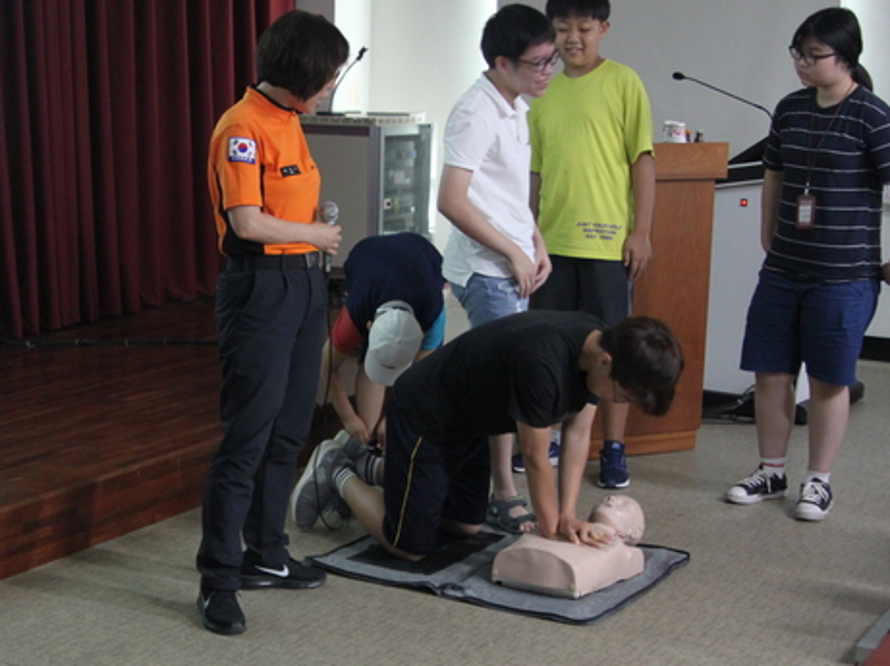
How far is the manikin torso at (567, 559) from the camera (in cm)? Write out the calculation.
Opposite edges: (494, 582), (644, 515)
True size ~ 37.6 cm
Size in pixels = sqrt((644 - 494)**2 + (582 - 515)**2) = 164 px
Focal length ~ 1360 px
Depth = focal length * true size / size in pixels = 1360 * 37.6 / 164 = 311.8 cm
